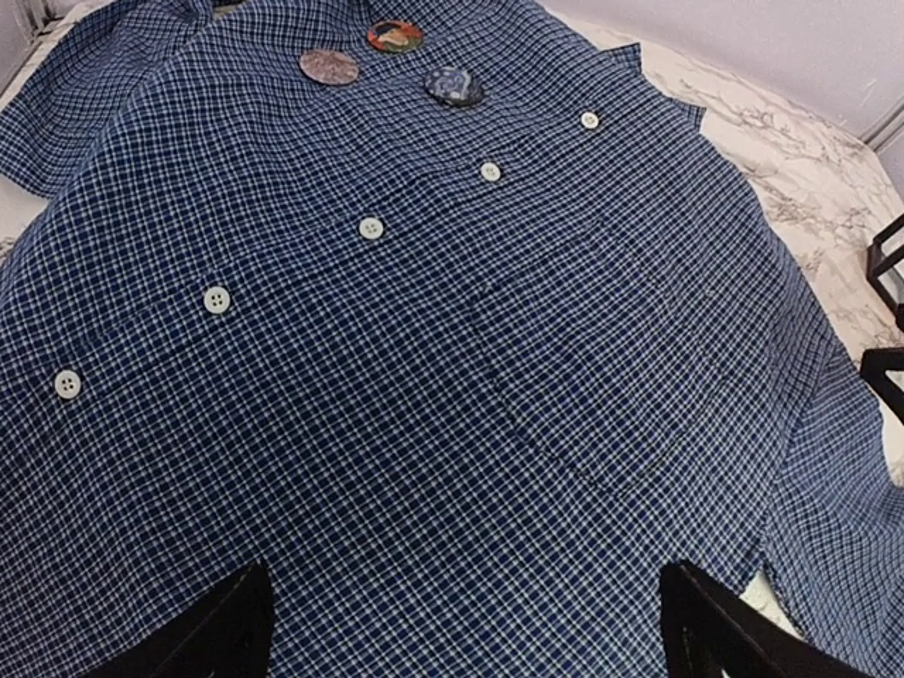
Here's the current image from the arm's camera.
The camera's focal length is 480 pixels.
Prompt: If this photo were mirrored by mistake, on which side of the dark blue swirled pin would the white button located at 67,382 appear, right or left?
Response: right

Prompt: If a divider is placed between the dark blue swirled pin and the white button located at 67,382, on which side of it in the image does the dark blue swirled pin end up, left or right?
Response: right

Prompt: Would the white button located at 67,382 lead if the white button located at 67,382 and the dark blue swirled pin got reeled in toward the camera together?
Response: yes

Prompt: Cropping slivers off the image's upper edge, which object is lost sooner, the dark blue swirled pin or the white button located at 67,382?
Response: the dark blue swirled pin

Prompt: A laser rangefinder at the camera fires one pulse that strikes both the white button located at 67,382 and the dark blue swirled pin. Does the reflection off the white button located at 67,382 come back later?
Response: no

